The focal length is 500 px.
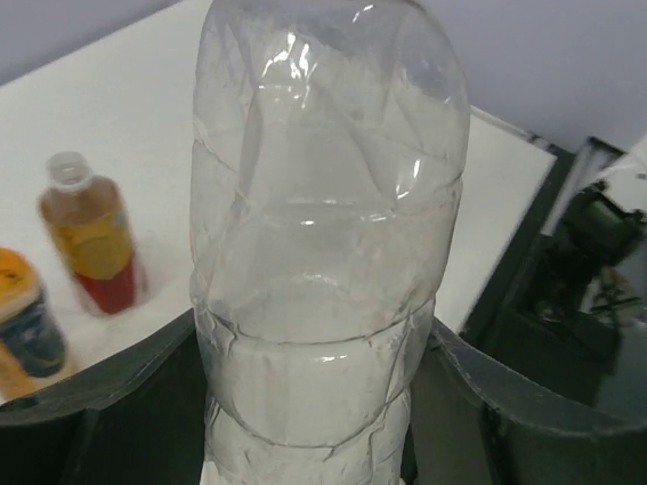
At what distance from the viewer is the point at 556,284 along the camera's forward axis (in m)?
0.604

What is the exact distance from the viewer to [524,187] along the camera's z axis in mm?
726

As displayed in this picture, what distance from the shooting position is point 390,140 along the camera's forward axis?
87mm

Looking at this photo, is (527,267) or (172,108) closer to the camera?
(527,267)

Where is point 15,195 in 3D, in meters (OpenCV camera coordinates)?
(-0.364, -0.055, 0.585)

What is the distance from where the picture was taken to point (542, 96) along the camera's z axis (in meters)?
0.801

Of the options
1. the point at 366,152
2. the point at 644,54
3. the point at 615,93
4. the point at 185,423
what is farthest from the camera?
the point at 615,93

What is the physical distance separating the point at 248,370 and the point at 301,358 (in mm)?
12

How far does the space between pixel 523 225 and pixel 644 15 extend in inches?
12.68

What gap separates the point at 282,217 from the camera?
0.087m

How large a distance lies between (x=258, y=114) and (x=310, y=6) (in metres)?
0.019

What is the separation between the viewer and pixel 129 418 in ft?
0.260

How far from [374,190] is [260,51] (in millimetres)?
30

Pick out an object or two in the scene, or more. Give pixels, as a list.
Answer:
- clear bottle (328, 250)

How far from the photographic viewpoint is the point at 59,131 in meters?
0.660

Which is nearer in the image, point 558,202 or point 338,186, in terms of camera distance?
point 338,186

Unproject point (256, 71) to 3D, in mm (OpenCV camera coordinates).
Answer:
(-11, -29, 84)

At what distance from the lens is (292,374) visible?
3.66 inches
